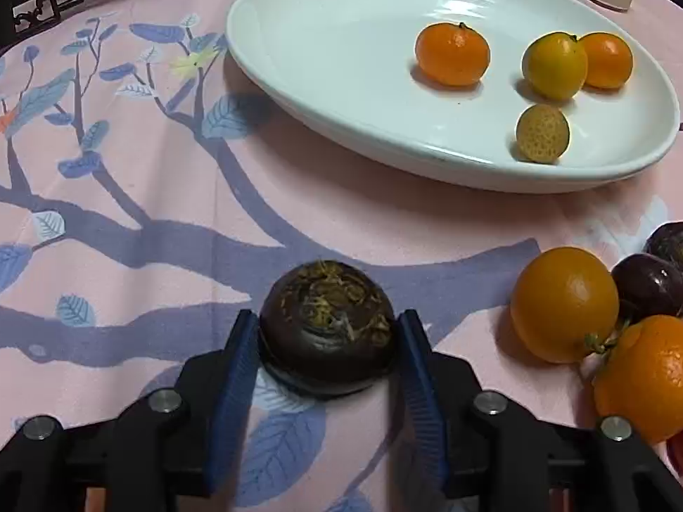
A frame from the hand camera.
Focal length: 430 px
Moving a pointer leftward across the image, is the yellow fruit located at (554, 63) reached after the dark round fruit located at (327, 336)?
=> No.
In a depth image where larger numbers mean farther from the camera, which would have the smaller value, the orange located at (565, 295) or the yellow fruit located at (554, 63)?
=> The orange.
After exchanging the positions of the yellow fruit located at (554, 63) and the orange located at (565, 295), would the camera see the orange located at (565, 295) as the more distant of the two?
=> Yes.
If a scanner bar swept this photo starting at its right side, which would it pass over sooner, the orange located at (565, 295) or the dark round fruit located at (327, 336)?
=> The orange.
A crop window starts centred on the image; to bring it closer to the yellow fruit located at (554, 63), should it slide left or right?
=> Right.
